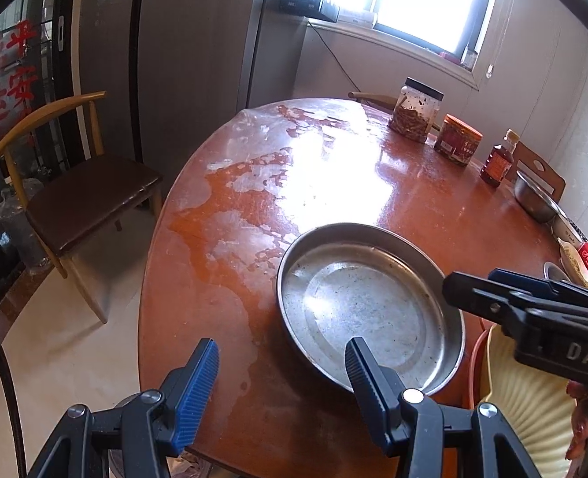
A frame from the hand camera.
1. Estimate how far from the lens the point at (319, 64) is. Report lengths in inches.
around 46.8 in
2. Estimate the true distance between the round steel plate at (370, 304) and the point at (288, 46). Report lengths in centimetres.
around 117.9 cm
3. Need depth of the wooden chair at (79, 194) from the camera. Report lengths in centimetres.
around 67.0 cm
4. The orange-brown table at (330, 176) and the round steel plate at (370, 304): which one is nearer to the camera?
the round steel plate
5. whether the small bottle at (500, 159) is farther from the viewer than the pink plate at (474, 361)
yes
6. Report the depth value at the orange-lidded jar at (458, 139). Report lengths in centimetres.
around 49.6 cm
